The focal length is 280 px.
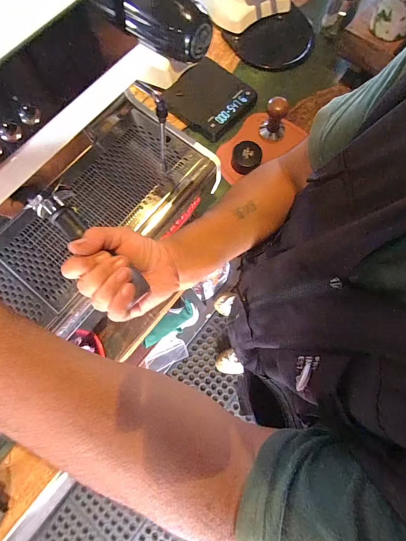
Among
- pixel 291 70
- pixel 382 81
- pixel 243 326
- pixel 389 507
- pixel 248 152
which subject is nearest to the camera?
pixel 389 507

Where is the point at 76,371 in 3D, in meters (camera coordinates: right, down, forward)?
(-0.078, 0.061, 0.188)

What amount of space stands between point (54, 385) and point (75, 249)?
138 mm

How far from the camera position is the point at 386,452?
0.19 meters

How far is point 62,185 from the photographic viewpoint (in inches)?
17.88

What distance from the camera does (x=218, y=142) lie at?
0.61 m

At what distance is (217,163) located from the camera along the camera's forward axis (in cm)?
45.9

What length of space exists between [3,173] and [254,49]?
2.393 feet

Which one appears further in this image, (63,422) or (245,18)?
(245,18)

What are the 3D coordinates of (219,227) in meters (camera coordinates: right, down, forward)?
(0.022, -0.057, 0.354)

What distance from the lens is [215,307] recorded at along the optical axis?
4.567 ft

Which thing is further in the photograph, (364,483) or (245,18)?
(245,18)

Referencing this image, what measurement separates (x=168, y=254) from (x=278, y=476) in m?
0.23

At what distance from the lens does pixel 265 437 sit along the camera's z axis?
24.4cm

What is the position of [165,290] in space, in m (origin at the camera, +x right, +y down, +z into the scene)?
(-0.043, 0.020, 0.339)

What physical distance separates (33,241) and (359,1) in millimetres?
876

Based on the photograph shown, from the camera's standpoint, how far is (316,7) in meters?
0.68

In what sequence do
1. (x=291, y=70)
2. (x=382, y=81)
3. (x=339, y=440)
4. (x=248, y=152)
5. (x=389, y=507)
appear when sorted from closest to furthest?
(x=389, y=507), (x=339, y=440), (x=382, y=81), (x=248, y=152), (x=291, y=70)

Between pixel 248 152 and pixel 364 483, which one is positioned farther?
pixel 248 152

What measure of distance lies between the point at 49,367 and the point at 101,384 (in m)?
0.03

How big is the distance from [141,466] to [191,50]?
11.50 inches

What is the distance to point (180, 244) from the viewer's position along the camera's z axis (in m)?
0.34

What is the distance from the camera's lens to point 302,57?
636 millimetres
